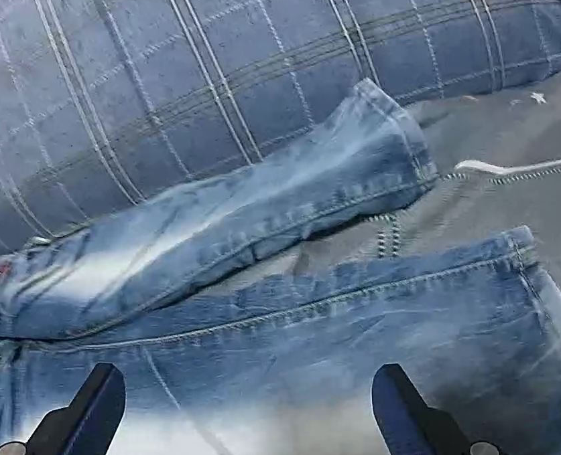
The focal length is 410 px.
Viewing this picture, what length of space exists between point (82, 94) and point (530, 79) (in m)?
0.524

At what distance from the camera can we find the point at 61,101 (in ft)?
1.404

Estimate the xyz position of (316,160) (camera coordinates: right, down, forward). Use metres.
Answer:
(0.033, -0.060, 0.372)

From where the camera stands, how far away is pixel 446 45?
0.395m

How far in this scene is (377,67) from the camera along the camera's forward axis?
41.2 centimetres

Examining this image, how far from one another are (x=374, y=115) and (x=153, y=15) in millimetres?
261

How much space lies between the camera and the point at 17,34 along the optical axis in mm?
398

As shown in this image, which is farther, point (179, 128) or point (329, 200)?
point (179, 128)

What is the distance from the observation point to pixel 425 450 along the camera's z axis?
7.6cm

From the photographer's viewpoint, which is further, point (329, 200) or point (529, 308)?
point (329, 200)

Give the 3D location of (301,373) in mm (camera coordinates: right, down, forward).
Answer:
(13, 80, 219)

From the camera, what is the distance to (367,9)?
0.388 meters

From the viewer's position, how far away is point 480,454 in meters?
0.070

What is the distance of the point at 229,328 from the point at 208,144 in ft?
0.849

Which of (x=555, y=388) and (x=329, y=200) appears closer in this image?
(x=555, y=388)

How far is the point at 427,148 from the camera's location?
0.300m
